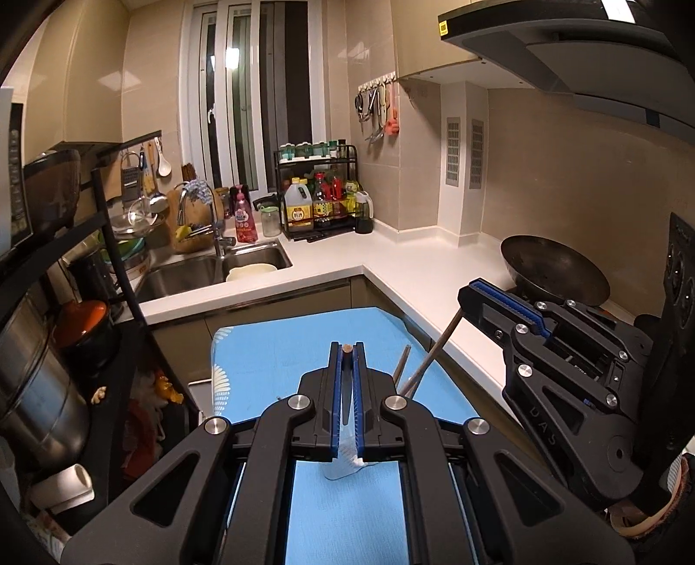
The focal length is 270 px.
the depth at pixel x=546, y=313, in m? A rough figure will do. 0.12 metres or so.
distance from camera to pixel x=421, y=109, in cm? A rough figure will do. About 88 centimetres from the camera.
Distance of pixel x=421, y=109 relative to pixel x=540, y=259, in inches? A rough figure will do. About 28 inches.
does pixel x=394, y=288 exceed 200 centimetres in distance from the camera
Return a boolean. false
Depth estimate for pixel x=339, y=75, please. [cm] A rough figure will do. Around 110 centimetres.
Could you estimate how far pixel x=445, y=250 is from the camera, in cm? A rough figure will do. Depth: 105 centimetres.
